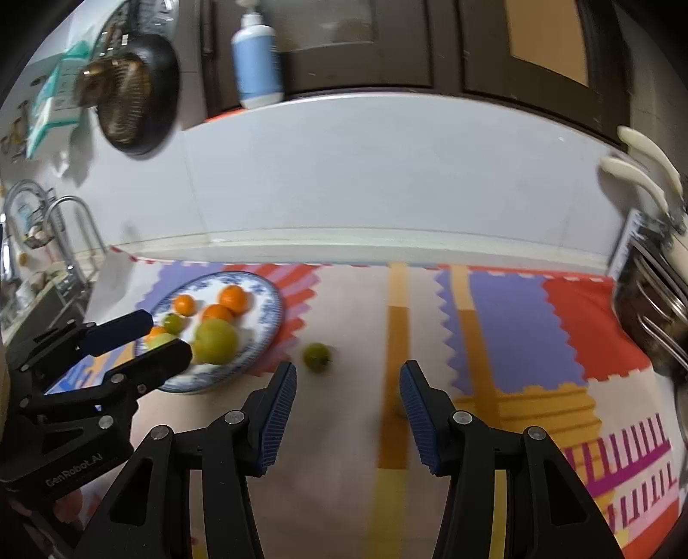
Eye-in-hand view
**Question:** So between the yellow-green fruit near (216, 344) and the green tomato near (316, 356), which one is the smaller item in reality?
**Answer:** The green tomato.

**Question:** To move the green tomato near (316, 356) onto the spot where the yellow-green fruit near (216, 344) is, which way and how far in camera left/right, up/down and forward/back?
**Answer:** 0.102 m left / 0.009 m up / 0.008 m back.

